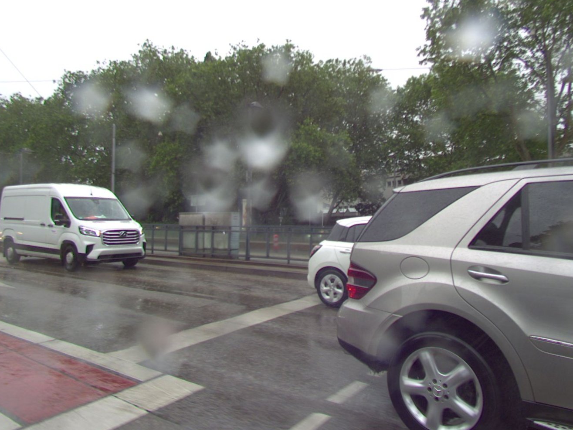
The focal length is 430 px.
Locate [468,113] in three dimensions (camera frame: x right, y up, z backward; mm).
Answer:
(13948, 7563, -33358)

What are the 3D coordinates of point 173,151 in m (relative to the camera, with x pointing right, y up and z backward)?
(-11.38, 6.13, -43.38)

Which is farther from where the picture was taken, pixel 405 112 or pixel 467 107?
pixel 405 112

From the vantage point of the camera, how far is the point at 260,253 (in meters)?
12.0

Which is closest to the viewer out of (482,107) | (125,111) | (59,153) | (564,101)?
(482,107)

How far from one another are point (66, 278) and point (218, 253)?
415cm

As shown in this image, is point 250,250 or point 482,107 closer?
point 250,250

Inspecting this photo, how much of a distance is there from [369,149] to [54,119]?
38.5 metres

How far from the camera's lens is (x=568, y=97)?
101 ft

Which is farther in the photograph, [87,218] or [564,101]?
[564,101]

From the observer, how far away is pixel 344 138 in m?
42.8

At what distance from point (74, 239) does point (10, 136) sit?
58.3 meters

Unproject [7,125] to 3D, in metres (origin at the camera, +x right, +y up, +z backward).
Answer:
(-37.64, 11.68, -58.05)

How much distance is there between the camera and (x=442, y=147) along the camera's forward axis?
49498 millimetres

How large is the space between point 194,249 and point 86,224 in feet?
10.7

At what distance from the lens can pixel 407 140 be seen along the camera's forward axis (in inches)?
2092

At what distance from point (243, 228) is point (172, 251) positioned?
3.48m

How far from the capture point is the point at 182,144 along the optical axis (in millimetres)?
46667

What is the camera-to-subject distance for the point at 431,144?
168ft

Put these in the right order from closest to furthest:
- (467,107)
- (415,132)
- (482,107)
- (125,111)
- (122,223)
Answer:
(122,223) → (482,107) → (467,107) → (125,111) → (415,132)

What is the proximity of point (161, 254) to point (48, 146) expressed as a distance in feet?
149

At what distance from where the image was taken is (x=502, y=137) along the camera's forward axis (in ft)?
117

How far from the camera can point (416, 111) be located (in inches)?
2044
